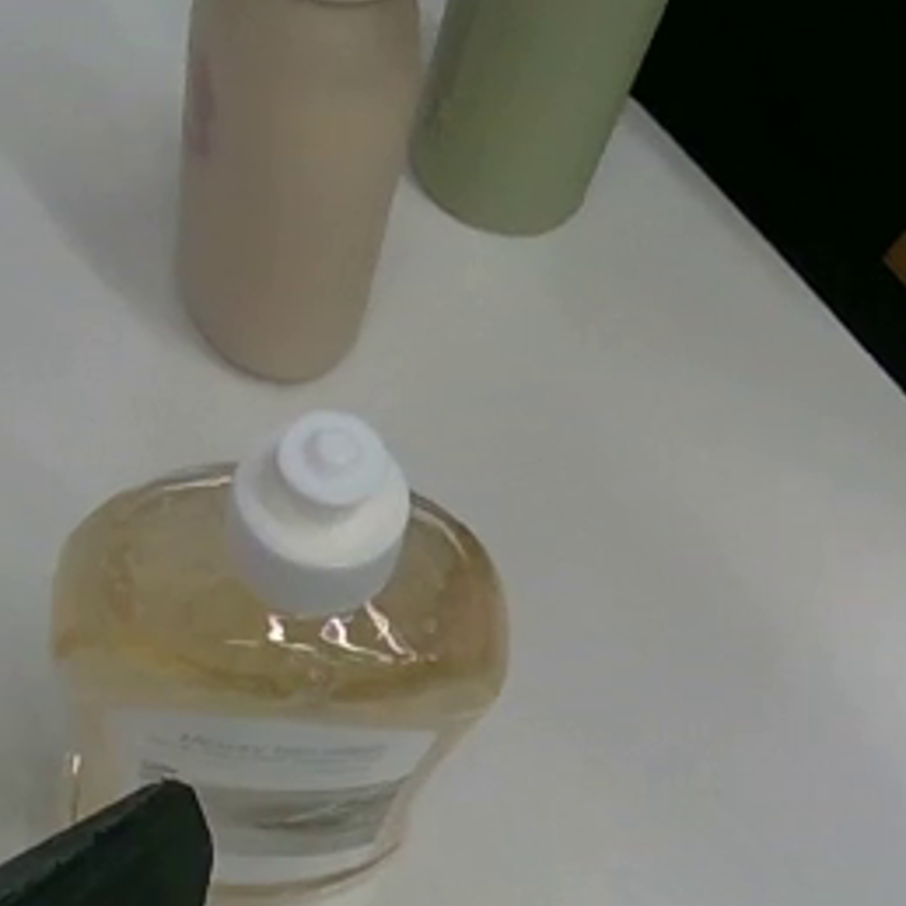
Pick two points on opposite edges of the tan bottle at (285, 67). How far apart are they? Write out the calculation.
Real size ≈ 6.0 cm
Opposite edges: (191, 41), (413, 103)
Apparent size = √((413 - 191)² + (103 - 41)²) = 230 px
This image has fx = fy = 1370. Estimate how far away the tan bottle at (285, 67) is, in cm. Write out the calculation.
Distance = focal length × real size / apparent size = 1370 × 6.0 / 230 = 35.7 cm
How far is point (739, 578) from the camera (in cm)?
48.0
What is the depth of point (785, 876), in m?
0.434
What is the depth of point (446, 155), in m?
0.492
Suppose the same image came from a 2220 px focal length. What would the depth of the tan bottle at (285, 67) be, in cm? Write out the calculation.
Distance = focal length × real size / apparent size = 2220 × 6.0 / 230 = 57.9 cm
